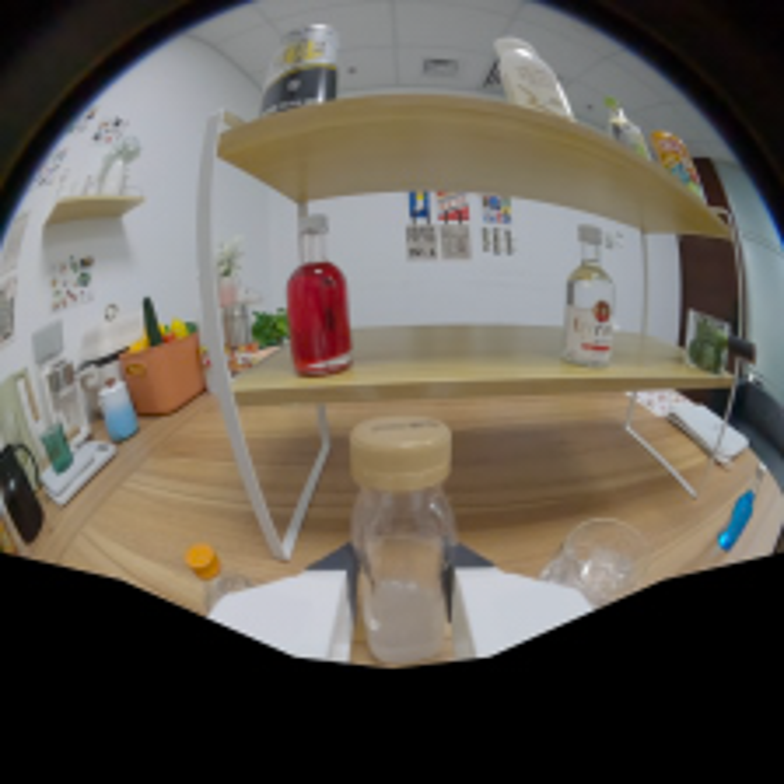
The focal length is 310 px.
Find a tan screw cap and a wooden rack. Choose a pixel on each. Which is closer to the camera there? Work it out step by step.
Tan screw cap: at (400, 453), depth ≈ 8.4 cm
Wooden rack: at (456, 358), depth ≈ 20.4 cm
Compare the depths: 8.4 < 20.4
Closer to the camera: tan screw cap
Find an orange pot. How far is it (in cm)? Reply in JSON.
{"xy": [162, 372], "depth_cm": 49.6}
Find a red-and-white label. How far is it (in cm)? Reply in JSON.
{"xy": [593, 316], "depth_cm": 16.2}
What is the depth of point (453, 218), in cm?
172.0
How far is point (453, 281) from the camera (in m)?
1.873
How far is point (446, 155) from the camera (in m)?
0.183
